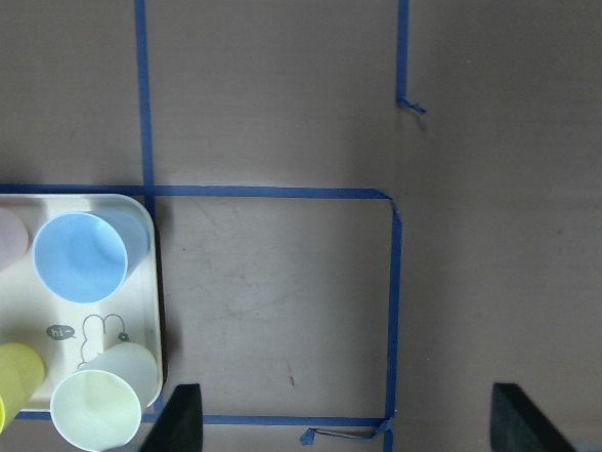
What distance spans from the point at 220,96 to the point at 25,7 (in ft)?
0.638

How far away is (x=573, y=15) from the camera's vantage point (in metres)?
0.426

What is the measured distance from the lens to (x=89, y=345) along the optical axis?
0.491 meters

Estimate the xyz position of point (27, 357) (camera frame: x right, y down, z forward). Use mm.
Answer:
(-268, 128, 471)

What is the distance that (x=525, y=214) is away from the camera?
0.457 m

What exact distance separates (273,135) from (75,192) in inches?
7.91

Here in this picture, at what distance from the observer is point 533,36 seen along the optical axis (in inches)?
16.93

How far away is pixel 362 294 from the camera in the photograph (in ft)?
1.556

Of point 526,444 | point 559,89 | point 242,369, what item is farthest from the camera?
point 242,369

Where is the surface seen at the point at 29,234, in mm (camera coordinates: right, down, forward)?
(-266, 8, 472)

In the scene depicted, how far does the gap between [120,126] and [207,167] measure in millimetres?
90

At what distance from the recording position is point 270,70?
441mm

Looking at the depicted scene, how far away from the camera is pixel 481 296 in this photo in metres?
0.471

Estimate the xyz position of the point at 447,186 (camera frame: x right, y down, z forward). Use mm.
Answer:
(142, -39, 454)

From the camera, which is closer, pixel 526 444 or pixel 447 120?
pixel 526 444

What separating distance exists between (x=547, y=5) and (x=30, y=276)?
558 mm

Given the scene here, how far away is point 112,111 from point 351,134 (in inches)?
8.94

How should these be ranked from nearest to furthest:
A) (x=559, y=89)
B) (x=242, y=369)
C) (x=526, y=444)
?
(x=526, y=444), (x=559, y=89), (x=242, y=369)

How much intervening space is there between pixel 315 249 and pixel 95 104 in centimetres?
25.0

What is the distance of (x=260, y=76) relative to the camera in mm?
443

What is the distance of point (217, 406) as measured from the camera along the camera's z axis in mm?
498

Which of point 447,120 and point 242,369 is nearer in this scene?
point 447,120

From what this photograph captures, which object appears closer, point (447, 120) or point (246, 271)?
point (447, 120)
